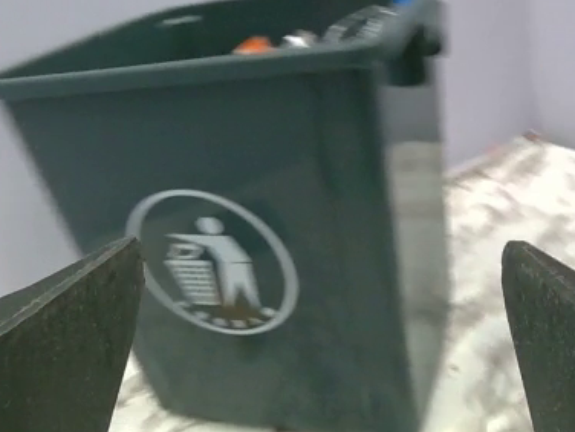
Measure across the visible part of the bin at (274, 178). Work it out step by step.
Physical size ≈ 40.6 cm
Opposite edges: (207, 4), (211, 419)
Size in the image = √((211 - 207)² + (419 - 4)²) = 415 px
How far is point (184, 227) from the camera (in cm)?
42.3
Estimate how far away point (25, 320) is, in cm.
9.5
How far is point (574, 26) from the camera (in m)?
0.905
